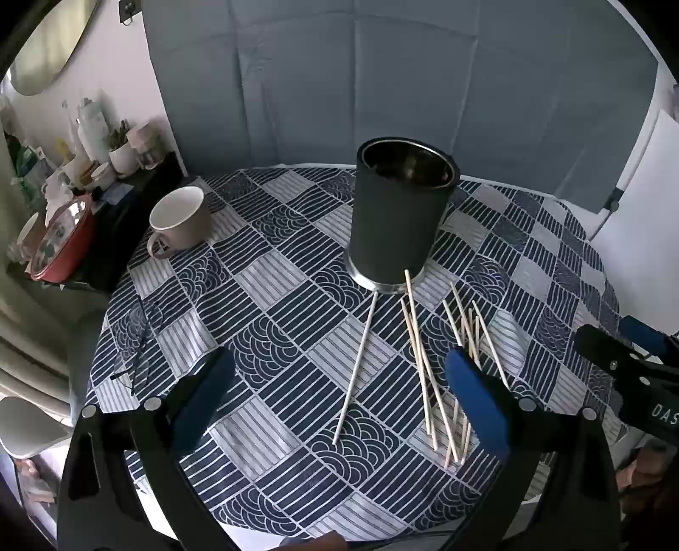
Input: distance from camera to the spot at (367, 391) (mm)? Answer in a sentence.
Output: Looking through the camera, the spot at (367, 391) is about 264 mm away.
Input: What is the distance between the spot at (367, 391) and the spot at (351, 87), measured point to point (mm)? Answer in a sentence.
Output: The spot at (367, 391) and the spot at (351, 87) are 460 mm apart.
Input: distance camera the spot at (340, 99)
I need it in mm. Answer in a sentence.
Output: The spot at (340, 99) lies at roughly 383 mm from the camera.
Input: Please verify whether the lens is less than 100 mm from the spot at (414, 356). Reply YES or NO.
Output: NO
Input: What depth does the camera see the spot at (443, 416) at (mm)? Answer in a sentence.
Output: The spot at (443, 416) is at a depth of 240 mm.
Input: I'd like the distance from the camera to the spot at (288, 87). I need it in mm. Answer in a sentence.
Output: The spot at (288, 87) appears at a camera distance of 363 mm.
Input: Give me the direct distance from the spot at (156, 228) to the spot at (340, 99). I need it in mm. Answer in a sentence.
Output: The spot at (156, 228) and the spot at (340, 99) sit about 368 mm from each other.
